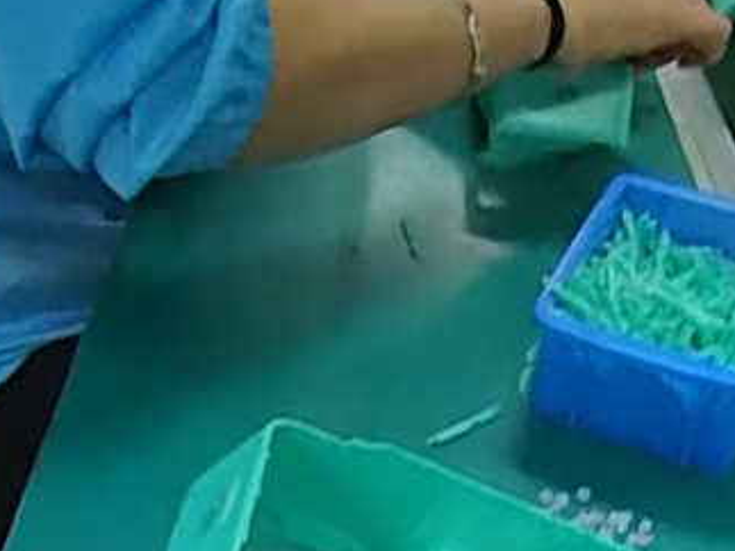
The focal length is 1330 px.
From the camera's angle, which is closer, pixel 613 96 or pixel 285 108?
pixel 285 108

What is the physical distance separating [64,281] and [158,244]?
0.330 ft

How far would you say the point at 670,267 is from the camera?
589mm

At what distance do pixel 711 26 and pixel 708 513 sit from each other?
28.4cm

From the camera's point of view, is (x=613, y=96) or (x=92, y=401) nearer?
(x=92, y=401)

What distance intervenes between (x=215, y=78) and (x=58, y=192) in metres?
0.194

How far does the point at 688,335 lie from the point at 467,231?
0.209 meters

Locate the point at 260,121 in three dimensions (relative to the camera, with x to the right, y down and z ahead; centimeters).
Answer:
(-4.2, -6.0, 52.4)

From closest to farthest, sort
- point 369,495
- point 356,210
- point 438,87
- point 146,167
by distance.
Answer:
point 369,495
point 146,167
point 438,87
point 356,210

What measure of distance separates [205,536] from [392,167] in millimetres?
305

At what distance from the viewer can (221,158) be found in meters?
0.524

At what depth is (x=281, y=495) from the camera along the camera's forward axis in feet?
1.497

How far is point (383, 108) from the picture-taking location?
22.98 inches

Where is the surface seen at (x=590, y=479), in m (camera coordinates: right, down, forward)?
(0.090, 0.082, 0.533)

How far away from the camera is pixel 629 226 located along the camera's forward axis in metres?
0.613

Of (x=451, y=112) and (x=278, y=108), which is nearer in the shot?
(x=278, y=108)

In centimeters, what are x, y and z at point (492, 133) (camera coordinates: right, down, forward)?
(6.8, -7.7, 72.3)

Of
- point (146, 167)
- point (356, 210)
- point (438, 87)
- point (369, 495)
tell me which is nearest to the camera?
point (369, 495)

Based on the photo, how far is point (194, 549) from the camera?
1.337ft

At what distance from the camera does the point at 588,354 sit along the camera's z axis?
51.9 centimetres

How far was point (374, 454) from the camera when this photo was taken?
450mm

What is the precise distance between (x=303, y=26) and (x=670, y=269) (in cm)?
19.4

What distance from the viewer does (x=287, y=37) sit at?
516 mm
